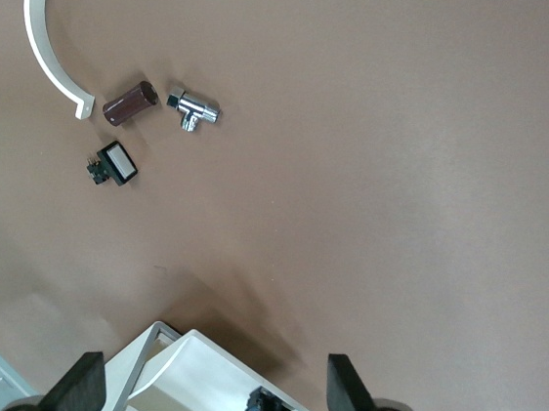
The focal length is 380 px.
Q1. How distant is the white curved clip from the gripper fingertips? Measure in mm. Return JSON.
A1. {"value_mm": 435}

